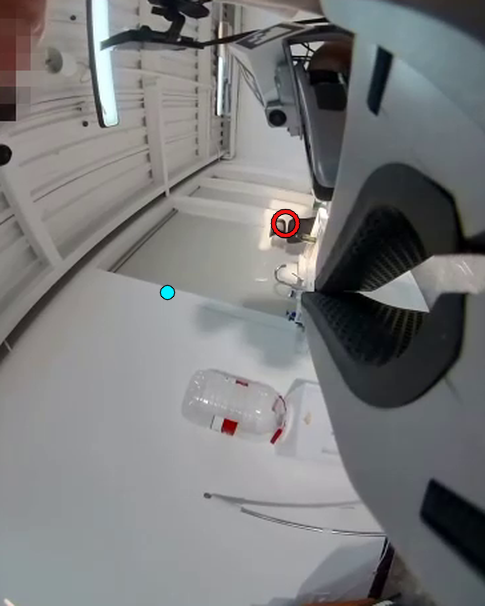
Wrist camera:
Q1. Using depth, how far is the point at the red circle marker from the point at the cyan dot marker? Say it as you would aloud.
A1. one hundred sixty-one centimetres

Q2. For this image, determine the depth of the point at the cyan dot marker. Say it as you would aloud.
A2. one hundred forty-five centimetres

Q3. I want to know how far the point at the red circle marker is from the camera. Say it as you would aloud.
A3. two hundred twenty-six centimetres

